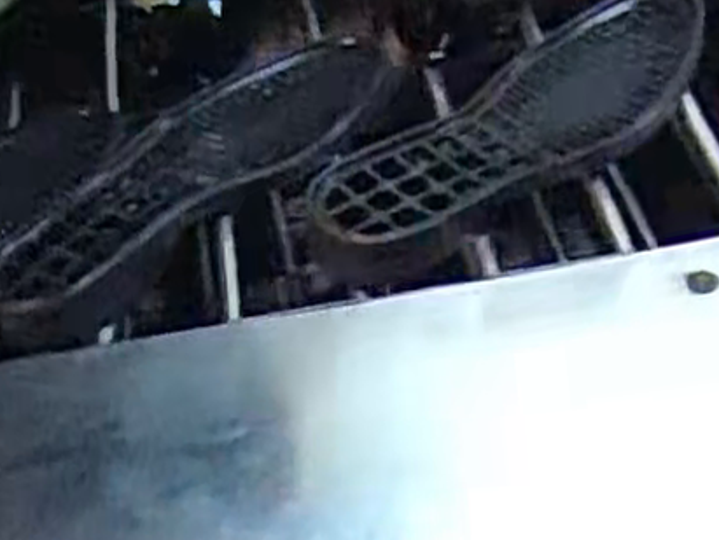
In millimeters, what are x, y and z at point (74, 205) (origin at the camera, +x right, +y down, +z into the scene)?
(-157, -36, 693)

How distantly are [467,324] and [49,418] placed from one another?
0.189 m

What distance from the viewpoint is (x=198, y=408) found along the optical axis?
1.754 feet

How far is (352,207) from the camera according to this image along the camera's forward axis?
0.652 metres

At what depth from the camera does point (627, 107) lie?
2.324ft

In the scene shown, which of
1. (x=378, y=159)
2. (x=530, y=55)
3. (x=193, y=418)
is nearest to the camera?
(x=193, y=418)

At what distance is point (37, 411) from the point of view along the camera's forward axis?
536 millimetres

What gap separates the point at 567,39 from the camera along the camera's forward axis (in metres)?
0.752

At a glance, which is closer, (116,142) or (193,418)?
(193,418)

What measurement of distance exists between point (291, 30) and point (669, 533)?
1.426 feet

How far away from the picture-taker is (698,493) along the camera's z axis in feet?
1.868

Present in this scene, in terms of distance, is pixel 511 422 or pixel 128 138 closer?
pixel 511 422

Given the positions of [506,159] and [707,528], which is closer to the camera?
[707,528]

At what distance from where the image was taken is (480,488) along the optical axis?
56.1 cm

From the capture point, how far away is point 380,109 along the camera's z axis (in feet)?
2.351

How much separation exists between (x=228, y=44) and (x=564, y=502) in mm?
367

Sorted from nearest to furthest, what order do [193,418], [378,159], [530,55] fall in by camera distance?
[193,418] → [378,159] → [530,55]

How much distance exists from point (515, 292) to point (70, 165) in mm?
280

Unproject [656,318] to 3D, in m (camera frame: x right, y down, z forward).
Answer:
(0.129, 0.022, 0.573)

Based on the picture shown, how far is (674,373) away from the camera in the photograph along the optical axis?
564 mm

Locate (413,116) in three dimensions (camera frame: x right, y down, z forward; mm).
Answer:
(29, -84, 708)

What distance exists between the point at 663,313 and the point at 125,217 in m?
0.290

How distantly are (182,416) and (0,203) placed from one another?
24.0 centimetres
